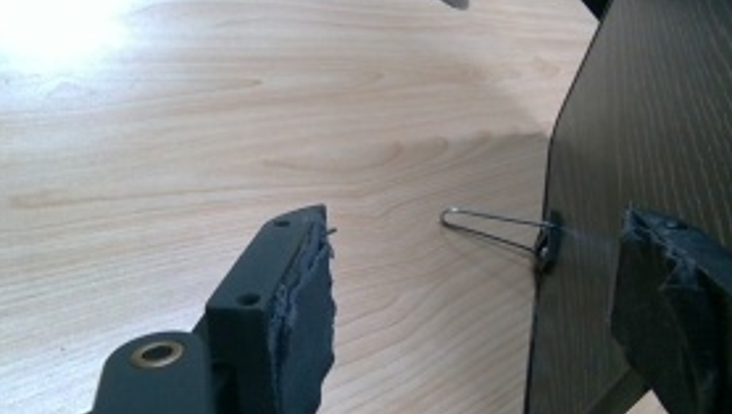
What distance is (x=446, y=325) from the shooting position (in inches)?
11.88

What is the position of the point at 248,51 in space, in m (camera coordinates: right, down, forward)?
(-0.070, -0.094, 0.362)

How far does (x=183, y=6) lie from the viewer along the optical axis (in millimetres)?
360

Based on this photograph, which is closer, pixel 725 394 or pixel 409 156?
pixel 725 394

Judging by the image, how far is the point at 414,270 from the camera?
316mm

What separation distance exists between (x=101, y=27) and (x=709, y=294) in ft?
1.069

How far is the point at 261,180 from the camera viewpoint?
307mm

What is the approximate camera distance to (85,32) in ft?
1.028

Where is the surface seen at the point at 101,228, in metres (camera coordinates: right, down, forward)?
(-0.112, 0.009, 0.253)

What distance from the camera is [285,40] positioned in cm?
38.4

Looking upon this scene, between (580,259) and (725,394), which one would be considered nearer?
(725,394)

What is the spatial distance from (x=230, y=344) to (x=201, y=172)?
0.751ft

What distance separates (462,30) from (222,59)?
0.241 m

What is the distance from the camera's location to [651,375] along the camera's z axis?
8.9 cm

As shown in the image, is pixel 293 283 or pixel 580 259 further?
pixel 580 259

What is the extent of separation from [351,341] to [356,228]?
6.9cm

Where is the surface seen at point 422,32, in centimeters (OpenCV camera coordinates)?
(4.7, -14.0, 47.1)

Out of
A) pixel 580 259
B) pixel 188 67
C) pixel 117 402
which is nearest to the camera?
pixel 117 402

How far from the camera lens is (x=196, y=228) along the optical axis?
0.894 feet

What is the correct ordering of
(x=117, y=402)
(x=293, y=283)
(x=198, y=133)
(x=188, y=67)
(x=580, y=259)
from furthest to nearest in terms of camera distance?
(x=188, y=67), (x=198, y=133), (x=580, y=259), (x=293, y=283), (x=117, y=402)

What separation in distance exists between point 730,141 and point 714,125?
16mm

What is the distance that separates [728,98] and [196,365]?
7.74 inches

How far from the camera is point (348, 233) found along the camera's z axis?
31.0 centimetres
